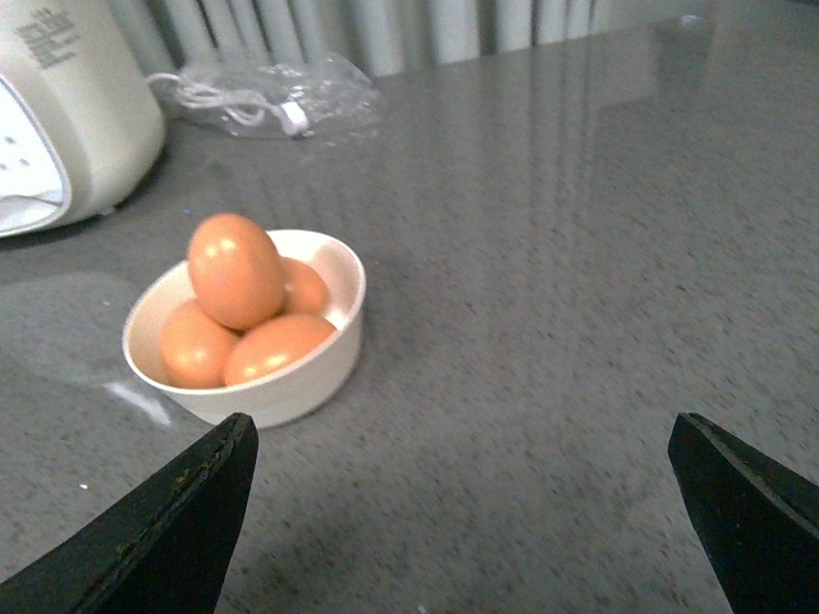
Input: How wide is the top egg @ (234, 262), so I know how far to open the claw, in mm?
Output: ~40 millimetres
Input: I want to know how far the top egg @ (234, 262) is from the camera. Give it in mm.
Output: ~225 millimetres
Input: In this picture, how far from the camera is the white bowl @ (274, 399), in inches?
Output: ~8.7 inches
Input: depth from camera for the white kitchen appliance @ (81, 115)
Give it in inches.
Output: ~14.8 inches
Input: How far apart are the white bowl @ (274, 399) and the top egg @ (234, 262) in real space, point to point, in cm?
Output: ~6.3 centimetres
